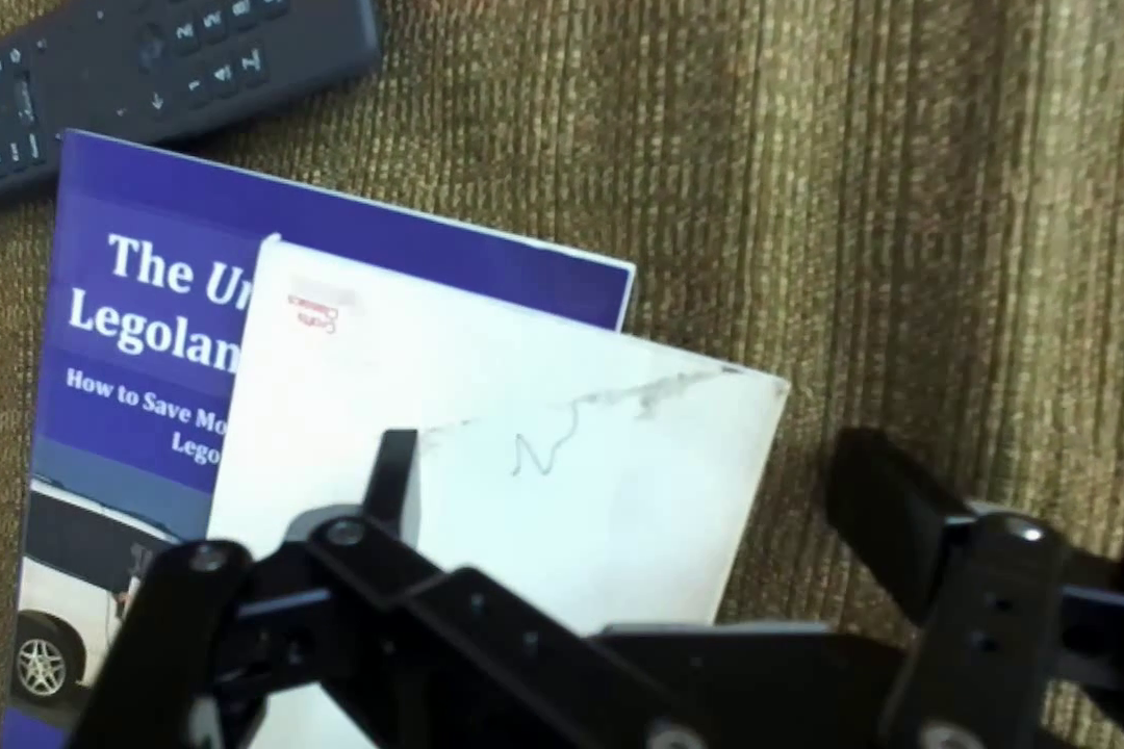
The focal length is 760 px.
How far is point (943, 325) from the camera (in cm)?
14.9
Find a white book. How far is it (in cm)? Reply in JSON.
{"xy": [598, 433], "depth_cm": 17.0}
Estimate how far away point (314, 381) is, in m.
0.19
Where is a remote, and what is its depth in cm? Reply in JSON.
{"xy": [145, 71], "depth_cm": 20.2}
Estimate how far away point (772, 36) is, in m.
0.15
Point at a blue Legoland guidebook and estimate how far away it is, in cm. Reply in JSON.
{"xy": [168, 216], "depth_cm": 20.0}
